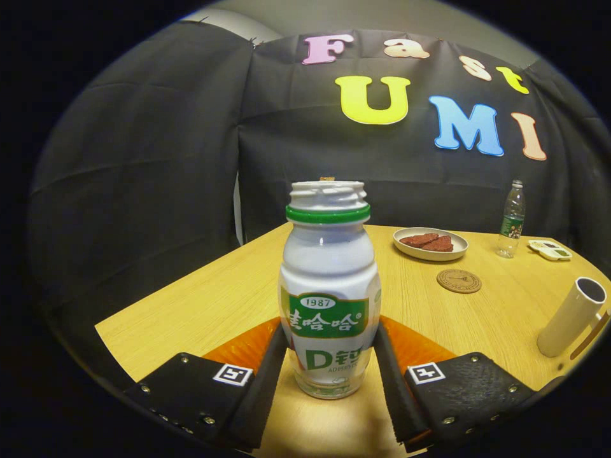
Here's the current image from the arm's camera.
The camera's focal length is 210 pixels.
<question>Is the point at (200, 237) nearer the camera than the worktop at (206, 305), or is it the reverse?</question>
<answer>The worktop at (206, 305).</answer>
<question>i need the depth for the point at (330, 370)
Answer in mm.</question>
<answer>98mm.</answer>
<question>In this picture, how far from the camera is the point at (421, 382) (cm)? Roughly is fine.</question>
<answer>5cm.</answer>
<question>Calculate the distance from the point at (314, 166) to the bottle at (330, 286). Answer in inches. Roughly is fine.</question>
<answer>29in.</answer>
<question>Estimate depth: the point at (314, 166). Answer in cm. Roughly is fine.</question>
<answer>77cm.</answer>
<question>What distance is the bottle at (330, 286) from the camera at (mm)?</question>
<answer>86mm.</answer>
